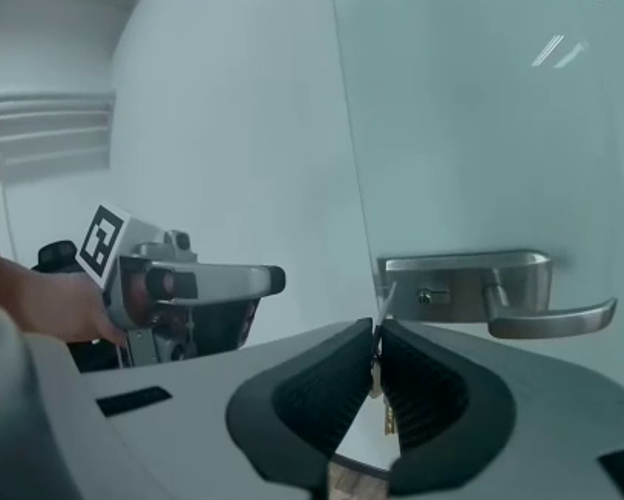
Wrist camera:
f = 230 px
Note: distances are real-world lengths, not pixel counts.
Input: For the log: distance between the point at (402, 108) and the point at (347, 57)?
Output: About 95 millimeters.
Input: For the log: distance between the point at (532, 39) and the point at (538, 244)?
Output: About 206 millimeters.
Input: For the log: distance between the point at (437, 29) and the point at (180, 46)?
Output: About 446 millimeters.
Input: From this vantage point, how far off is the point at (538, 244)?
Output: About 153 millimeters.
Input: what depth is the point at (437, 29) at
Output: About 142 millimeters.
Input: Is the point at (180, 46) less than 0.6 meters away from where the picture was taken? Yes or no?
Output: Yes.
